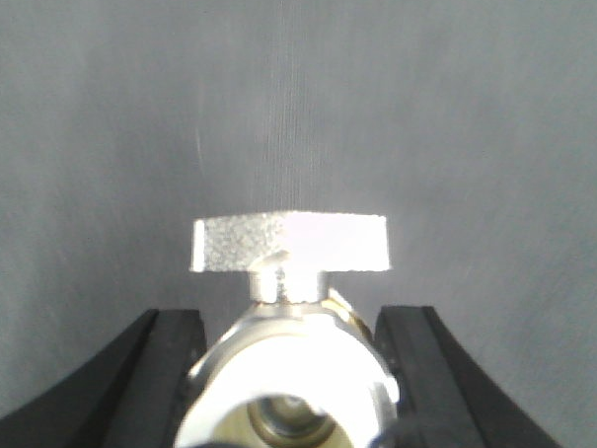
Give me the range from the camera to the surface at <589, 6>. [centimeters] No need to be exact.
37 cm
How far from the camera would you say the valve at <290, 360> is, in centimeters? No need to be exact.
9 cm
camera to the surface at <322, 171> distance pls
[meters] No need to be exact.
0.33 m
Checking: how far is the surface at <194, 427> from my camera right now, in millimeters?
92 mm
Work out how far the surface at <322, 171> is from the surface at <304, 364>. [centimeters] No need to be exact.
24 cm
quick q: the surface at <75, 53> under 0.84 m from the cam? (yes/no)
yes
